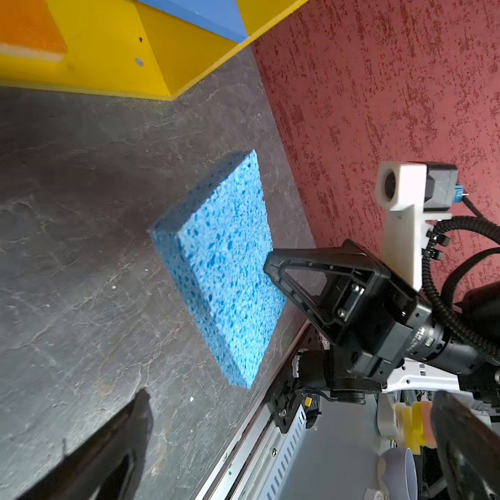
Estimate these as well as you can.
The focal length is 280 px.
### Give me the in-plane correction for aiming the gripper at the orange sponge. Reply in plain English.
Adjust 220 mm left and 133 mm up.

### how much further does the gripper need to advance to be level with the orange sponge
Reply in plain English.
206 mm more.

